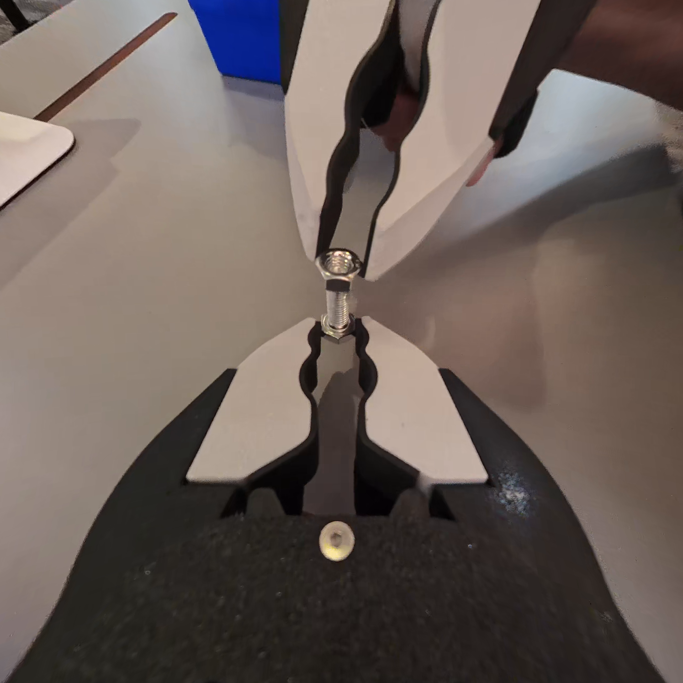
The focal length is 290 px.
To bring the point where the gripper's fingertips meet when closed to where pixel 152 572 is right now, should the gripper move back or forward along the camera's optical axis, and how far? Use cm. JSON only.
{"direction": "back", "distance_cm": 9.8}

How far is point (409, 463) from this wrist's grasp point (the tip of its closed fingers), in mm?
88

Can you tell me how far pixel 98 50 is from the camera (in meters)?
0.353

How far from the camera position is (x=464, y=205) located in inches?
9.11

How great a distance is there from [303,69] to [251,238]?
139 mm

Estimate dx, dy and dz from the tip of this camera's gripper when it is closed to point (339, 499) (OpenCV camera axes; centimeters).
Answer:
(0.0, 9.0, 0.2)

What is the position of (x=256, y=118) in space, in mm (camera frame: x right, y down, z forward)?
(-86, -224, 288)

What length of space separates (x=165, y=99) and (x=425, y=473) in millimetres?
427

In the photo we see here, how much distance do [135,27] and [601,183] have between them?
22.90 inches

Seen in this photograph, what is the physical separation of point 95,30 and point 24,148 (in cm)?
25.4

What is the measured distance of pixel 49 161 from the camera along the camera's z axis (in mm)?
258

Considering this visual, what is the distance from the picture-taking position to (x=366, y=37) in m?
0.088

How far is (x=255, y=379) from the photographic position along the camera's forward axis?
3.53 inches

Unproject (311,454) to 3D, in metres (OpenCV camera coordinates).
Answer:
(-0.007, 0.028, 0.072)

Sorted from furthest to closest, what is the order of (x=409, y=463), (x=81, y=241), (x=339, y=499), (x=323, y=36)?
1. (x=81, y=241)
2. (x=339, y=499)
3. (x=323, y=36)
4. (x=409, y=463)

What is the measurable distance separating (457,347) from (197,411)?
15.2cm

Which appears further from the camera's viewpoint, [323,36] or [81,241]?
[81,241]

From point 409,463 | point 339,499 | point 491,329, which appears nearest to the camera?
point 409,463

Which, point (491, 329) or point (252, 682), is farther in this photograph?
point (491, 329)

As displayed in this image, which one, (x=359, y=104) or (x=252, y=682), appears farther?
(x=359, y=104)

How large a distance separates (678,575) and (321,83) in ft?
0.825

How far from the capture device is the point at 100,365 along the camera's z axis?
0.179 metres

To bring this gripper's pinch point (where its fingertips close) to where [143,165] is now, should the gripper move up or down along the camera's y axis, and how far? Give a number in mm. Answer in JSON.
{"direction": "up", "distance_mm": 150}

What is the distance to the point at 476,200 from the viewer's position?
23.3cm

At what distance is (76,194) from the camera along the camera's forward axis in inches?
9.65

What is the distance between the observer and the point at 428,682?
36 mm

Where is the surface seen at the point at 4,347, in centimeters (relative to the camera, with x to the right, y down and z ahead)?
(-21.8, 0.4, 18.5)
